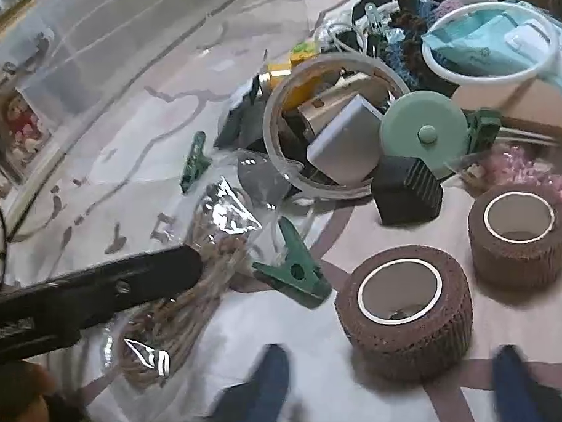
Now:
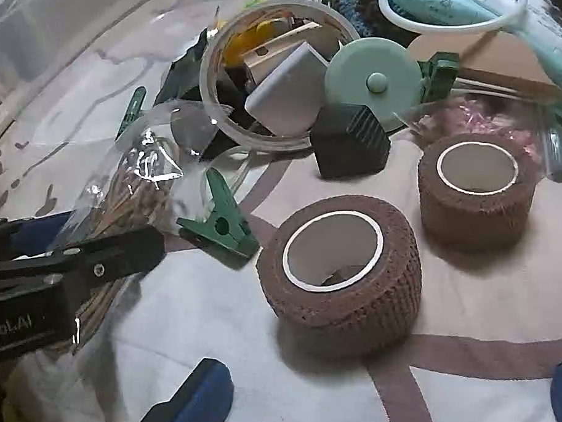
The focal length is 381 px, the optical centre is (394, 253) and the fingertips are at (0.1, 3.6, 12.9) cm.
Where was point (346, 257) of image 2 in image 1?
[410, 296]
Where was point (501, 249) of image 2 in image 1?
[540, 286]
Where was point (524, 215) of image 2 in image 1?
[560, 256]
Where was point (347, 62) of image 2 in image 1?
[399, 116]
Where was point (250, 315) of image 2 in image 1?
[325, 347]
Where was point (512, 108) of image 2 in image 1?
[550, 152]
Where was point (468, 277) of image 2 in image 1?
[511, 310]
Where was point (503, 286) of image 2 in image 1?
[542, 317]
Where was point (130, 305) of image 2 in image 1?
[217, 342]
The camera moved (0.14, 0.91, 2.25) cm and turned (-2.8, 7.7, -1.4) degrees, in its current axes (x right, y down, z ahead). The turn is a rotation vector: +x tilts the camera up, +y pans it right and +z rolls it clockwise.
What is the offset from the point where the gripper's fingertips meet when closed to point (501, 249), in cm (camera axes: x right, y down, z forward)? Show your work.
Same point in image 1: (540, 286)
Lens distortion: too large to triangulate
Depth: about 13.0 cm
Right of the camera: about 3.8 cm
Down from the camera: about -0.1 cm
Offset = (right, down, depth) - fingertips = (3.8, -0.1, 13.0) - (0.1, 3.6, 12.9) = (3.7, -3.7, 0.1) cm
Between the fingers? no
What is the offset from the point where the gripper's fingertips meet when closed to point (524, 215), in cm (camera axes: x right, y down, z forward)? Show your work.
Same point in image 1: (560, 256)
Lens distortion: too large to triangulate
Depth: about 12.5 cm
Right of the camera: about 4.5 cm
Down from the camera: about -1.3 cm
Offset = (right, down, depth) - fingertips = (4.5, -1.3, 12.5) - (0.1, 3.6, 12.9) = (4.4, -4.9, -0.4) cm
Between the fingers? no
